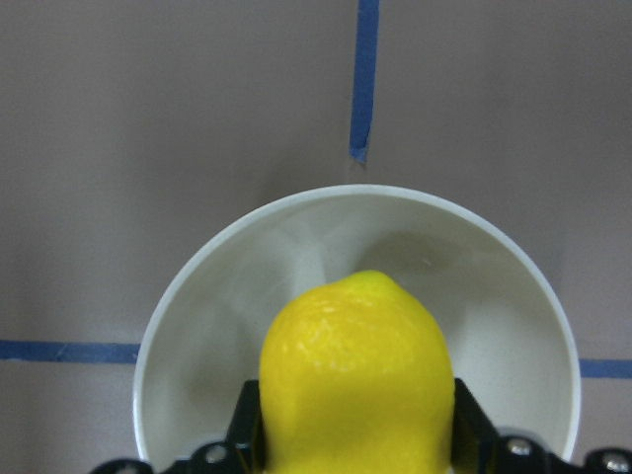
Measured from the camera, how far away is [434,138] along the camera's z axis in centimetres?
21.4

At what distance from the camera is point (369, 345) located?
0.480 feet

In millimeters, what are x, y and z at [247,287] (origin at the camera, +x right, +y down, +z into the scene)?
(-32, 23, 198)

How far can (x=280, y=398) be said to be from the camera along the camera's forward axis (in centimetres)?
13.9

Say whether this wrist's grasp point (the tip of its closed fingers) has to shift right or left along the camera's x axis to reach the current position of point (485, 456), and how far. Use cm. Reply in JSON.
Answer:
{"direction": "right", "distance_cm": 3.0}

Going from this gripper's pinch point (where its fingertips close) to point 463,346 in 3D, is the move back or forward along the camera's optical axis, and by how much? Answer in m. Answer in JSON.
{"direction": "forward", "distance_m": 0.044}

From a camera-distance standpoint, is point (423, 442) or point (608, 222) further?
point (608, 222)

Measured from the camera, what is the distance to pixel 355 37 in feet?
0.683

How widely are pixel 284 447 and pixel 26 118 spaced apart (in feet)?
0.604

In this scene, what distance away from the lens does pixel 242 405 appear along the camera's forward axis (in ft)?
0.445

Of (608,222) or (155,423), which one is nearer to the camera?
(155,423)

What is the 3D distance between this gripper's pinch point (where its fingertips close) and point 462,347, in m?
0.069

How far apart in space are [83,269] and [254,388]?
118mm

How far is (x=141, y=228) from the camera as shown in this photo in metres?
0.213

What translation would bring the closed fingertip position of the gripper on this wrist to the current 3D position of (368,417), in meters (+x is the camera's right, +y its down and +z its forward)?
(0.003, -0.004, -0.021)

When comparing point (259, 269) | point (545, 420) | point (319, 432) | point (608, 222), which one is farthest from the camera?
point (608, 222)

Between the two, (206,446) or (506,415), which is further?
(506,415)

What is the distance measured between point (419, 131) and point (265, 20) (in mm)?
87

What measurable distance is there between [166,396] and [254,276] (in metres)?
0.060

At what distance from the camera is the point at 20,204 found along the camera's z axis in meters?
0.210

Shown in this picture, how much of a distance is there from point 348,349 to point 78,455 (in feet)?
0.545

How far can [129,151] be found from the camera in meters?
0.210

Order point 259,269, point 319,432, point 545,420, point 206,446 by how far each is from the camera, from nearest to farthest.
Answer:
1. point 206,446
2. point 319,432
3. point 545,420
4. point 259,269

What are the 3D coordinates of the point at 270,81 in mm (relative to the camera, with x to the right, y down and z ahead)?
(-24, -70, 209)

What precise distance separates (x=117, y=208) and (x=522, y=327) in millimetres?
182

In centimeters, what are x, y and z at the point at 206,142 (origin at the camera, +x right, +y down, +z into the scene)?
(-5.3, -4.2, 21.0)

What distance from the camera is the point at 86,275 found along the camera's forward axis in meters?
0.214
